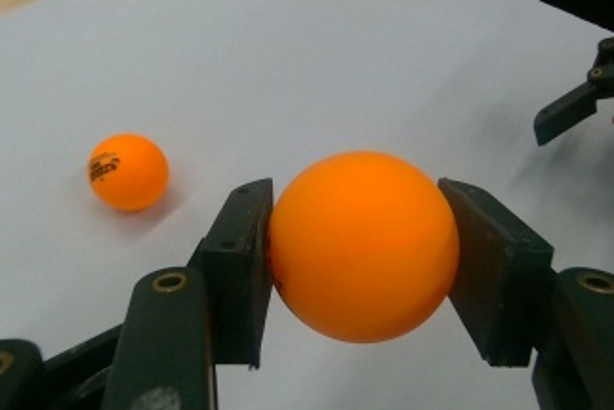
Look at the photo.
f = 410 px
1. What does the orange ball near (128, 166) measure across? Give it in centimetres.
3.8 centimetres
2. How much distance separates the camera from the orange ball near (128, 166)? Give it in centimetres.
20.3 centimetres
